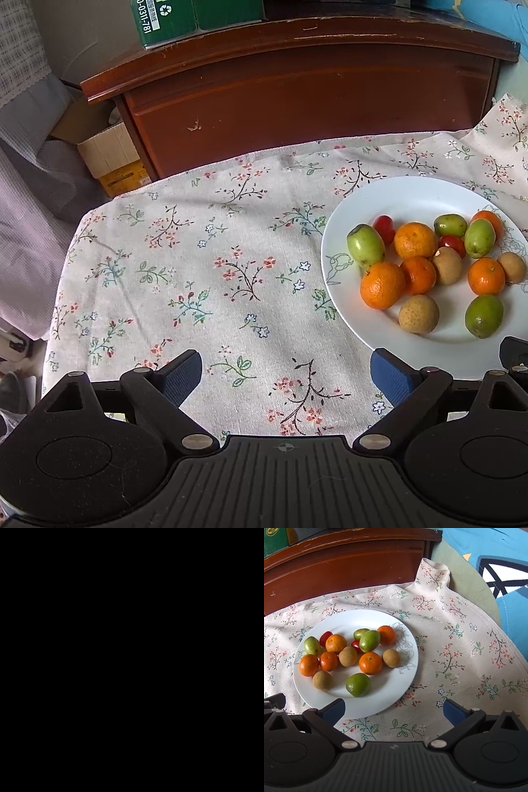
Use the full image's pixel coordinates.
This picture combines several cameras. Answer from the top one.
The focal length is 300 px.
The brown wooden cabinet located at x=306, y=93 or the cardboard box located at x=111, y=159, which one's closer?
The brown wooden cabinet
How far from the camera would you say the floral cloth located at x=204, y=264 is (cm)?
26.9 centimetres
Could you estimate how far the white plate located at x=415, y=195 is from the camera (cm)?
26.5 centimetres
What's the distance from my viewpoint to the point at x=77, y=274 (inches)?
11.4 inches
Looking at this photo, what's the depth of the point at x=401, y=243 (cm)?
21.5 centimetres
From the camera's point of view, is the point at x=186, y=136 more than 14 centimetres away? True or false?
True
